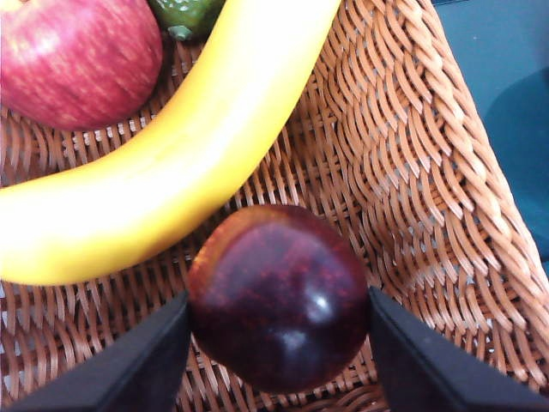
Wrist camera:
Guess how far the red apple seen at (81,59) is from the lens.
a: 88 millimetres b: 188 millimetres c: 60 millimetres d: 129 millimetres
d
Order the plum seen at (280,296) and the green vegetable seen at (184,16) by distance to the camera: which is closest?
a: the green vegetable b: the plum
b
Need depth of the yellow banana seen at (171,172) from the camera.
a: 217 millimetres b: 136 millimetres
b
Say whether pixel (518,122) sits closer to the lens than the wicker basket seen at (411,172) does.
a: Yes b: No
b
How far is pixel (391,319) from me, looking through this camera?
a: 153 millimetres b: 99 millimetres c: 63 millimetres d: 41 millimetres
b
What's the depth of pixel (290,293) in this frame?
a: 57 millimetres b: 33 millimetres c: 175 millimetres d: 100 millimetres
d
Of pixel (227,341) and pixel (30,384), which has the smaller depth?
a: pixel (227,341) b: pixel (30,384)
a
